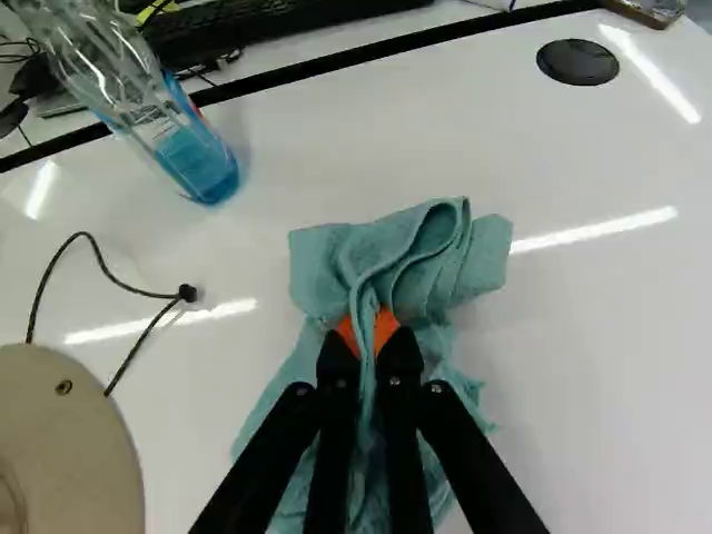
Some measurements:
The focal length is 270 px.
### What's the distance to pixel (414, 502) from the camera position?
About 0.081 metres

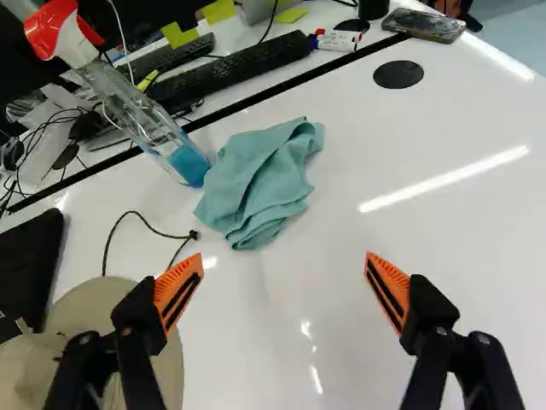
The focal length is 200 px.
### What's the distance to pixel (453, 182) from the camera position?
About 0.279 metres

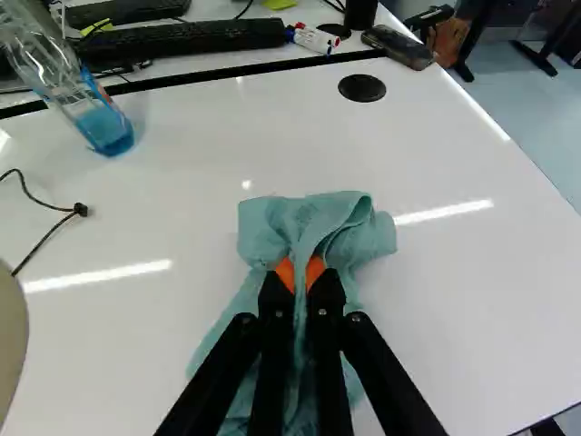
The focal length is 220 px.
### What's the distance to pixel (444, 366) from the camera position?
About 0.201 metres

